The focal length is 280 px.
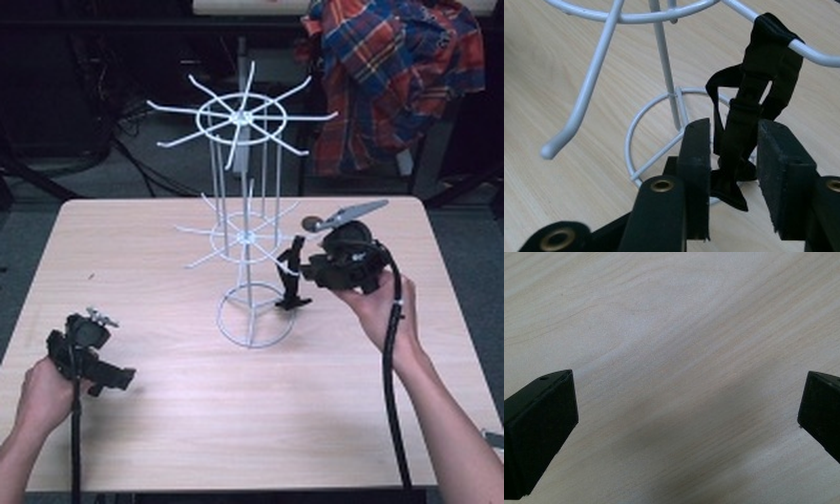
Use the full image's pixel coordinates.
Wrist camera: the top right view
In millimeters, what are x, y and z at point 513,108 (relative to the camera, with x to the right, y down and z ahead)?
(-183, -21, 350)

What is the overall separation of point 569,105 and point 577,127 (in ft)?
0.930

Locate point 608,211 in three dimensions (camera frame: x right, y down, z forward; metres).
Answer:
(-0.060, 0.083, 0.278)

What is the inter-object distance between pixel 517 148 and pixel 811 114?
327 millimetres

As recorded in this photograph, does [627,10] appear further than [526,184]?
Yes

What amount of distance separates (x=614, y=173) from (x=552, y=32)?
23.1 centimetres

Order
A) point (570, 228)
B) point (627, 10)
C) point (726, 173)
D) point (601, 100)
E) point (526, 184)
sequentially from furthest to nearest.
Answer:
1. point (627, 10)
2. point (601, 100)
3. point (526, 184)
4. point (726, 173)
5. point (570, 228)

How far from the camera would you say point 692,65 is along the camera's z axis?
1.154 feet

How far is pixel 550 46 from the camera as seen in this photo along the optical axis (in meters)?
0.392

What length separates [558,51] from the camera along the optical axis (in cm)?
38.5

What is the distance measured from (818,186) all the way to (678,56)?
0.314 meters

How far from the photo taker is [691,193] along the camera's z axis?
0.076m

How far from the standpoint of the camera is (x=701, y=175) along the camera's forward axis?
0.245 ft

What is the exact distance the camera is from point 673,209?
0.209ft

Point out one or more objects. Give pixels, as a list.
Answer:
- strap [753, 92]

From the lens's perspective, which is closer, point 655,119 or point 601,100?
point 655,119

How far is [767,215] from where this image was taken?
0.255 m

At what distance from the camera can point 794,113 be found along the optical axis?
302 mm
